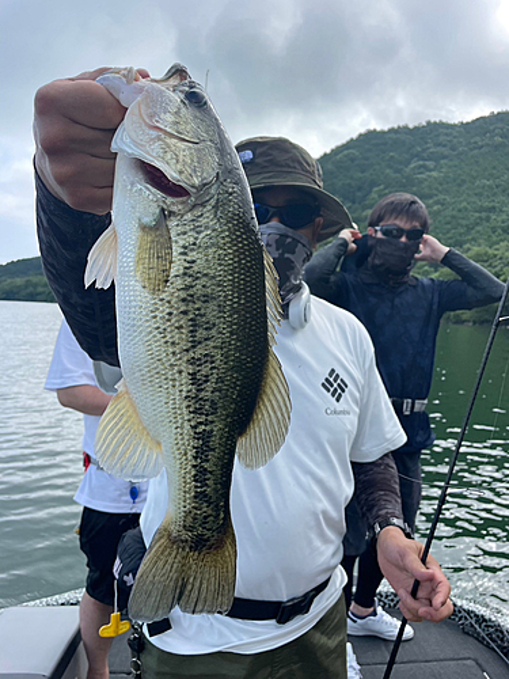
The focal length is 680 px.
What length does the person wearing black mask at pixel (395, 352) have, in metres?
1.45 metres
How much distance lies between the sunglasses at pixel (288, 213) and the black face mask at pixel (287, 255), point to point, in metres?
0.10 metres
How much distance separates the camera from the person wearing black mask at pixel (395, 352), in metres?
2.16 metres
